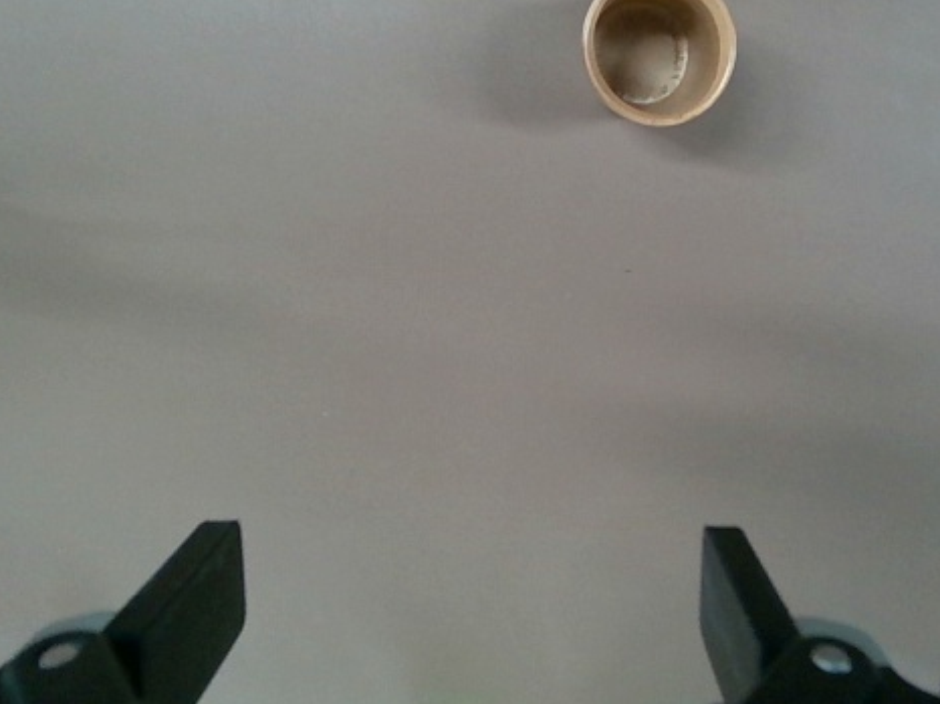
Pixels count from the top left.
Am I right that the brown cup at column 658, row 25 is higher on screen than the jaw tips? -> yes
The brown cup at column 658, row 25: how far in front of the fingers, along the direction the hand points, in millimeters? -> 366
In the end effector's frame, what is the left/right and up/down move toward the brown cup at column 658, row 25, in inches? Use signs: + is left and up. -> -3.8, 6.7
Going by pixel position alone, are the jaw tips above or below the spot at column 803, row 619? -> above
